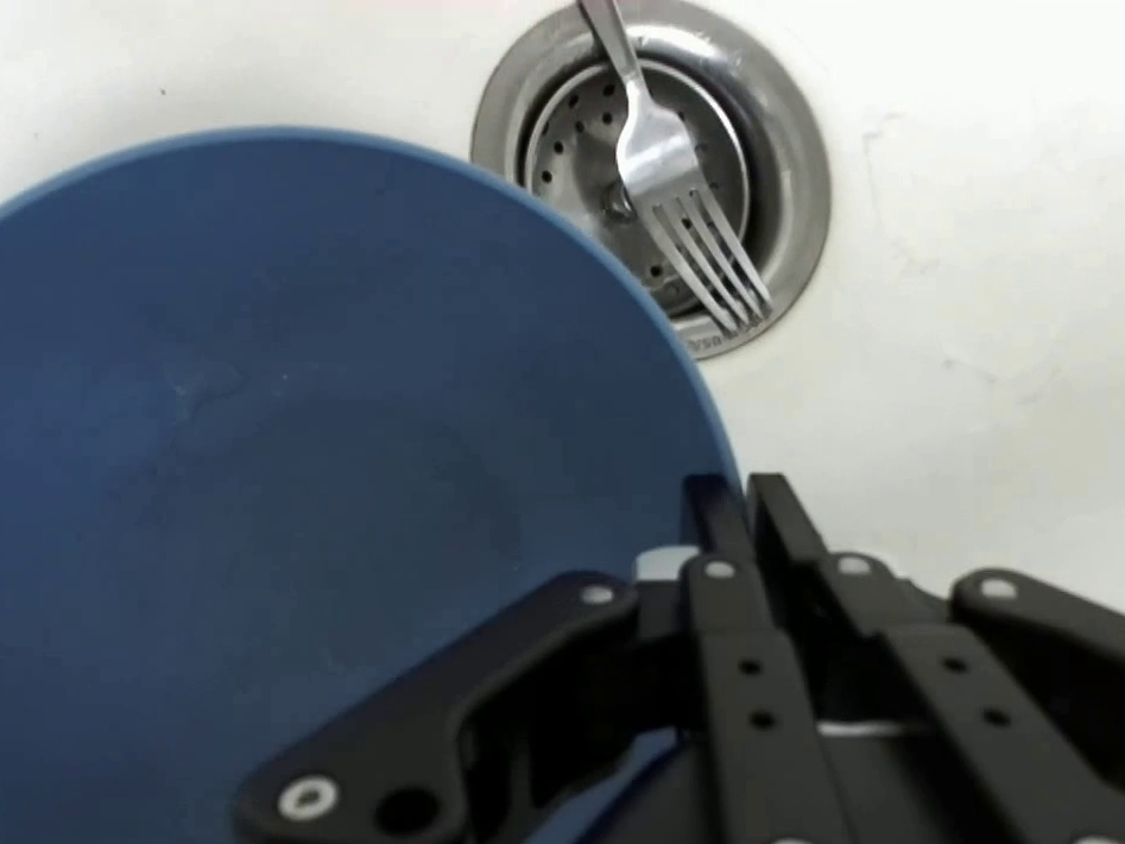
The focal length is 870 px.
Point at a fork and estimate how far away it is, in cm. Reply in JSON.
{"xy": [677, 209], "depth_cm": 26.8}
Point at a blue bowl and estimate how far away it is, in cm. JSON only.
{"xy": [271, 396], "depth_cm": 20.5}
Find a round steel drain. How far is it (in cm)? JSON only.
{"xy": [551, 117], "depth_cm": 26.0}
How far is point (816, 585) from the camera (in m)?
0.13
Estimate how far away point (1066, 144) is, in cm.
28.5
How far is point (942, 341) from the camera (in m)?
0.27
